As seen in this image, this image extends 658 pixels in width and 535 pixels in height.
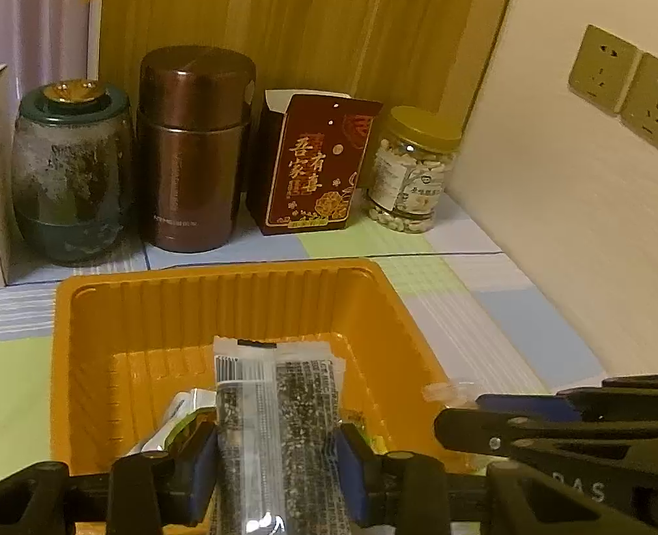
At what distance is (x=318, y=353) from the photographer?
16.5 cm

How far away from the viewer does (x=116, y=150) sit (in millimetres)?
400

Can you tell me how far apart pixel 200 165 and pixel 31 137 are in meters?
0.162

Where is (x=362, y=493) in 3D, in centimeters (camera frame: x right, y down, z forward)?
(0.8, 4.8, 9.6)

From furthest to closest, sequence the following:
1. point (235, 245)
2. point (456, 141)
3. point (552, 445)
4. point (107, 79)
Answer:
point (456, 141) → point (235, 245) → point (107, 79) → point (552, 445)

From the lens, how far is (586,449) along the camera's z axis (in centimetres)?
13.2

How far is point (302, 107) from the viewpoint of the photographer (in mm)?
458

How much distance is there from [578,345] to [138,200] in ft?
1.735

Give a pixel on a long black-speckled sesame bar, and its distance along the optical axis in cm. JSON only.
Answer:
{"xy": [277, 425], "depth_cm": 14.3}

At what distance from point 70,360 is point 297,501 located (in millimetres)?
223

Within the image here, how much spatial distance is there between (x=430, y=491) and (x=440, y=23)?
0.614 metres

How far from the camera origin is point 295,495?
0.428 feet

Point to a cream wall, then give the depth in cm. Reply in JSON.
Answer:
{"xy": [651, 216], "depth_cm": 45.3}

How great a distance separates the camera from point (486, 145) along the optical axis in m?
0.673

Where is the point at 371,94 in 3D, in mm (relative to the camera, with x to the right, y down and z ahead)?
(57, -222, 596)

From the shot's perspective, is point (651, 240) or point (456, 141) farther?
point (456, 141)

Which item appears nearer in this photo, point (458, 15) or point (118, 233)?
point (118, 233)

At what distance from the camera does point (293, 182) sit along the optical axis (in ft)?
1.687

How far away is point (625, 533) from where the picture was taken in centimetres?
6.0
